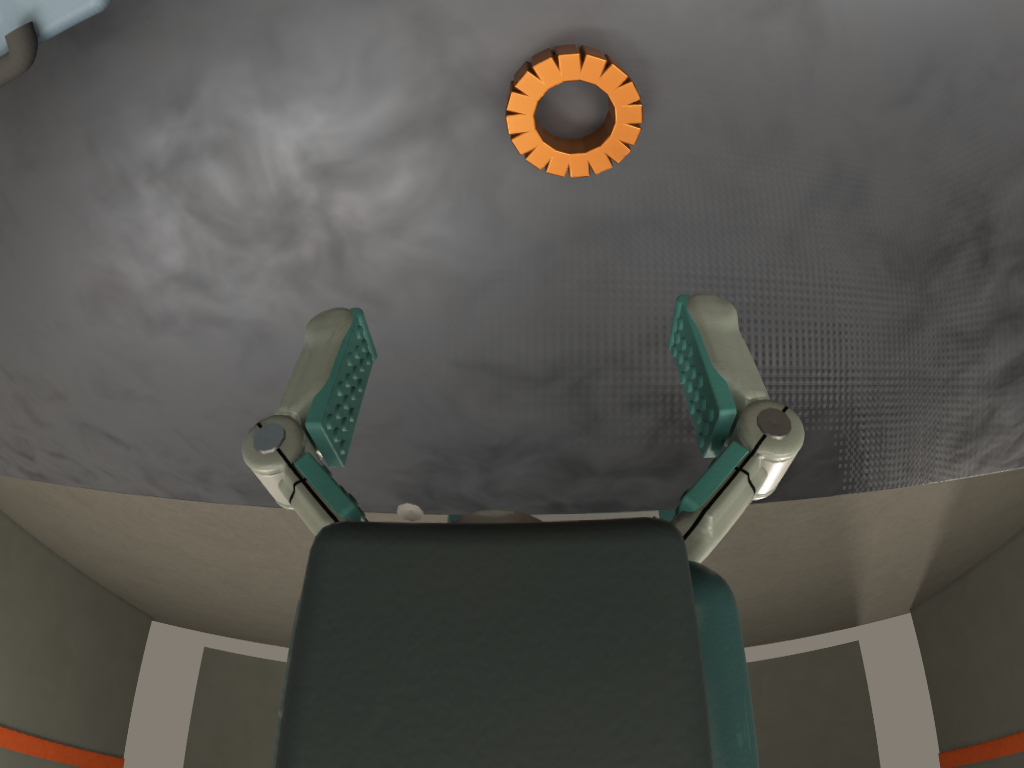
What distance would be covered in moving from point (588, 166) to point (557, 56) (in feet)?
0.166

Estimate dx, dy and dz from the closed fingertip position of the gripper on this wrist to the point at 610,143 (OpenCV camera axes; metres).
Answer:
(0.039, -0.086, 0.081)

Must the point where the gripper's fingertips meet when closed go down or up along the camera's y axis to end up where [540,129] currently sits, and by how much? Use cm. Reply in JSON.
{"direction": "up", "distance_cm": 9.3}

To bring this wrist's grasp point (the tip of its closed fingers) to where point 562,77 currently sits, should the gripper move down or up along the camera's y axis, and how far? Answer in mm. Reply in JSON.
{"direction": "up", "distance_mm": 104}

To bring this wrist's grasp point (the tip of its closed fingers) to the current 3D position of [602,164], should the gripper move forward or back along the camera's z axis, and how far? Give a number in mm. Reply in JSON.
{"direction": "forward", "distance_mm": 89}

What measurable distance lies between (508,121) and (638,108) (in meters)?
0.053

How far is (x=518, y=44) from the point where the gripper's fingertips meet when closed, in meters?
0.140

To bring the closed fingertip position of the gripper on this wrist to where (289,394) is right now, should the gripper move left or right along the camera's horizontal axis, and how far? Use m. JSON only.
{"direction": "left", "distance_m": 0.046}

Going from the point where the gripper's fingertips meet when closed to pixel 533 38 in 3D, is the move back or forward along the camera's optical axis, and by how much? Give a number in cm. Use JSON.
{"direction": "forward", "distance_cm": 6.3}

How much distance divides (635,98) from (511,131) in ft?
0.171

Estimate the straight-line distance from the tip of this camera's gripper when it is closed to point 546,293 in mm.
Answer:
170

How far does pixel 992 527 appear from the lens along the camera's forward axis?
9.504 feet

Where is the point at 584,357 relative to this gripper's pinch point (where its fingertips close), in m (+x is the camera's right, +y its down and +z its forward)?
(0.043, -0.002, 0.203)

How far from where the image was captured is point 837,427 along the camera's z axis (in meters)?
0.379

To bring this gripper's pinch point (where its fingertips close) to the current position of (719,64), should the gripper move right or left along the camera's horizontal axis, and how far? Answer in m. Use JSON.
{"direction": "right", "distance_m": 0.087}

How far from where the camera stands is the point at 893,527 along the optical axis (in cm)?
261.9

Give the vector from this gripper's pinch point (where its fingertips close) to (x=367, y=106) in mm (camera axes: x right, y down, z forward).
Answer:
(-65, -108, 84)

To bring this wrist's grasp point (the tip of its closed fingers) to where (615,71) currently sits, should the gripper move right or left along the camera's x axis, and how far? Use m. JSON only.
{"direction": "right", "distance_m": 0.038}

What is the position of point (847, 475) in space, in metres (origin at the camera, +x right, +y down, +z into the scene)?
(0.329, 0.090, 0.439)

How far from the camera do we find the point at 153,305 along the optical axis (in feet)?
0.941
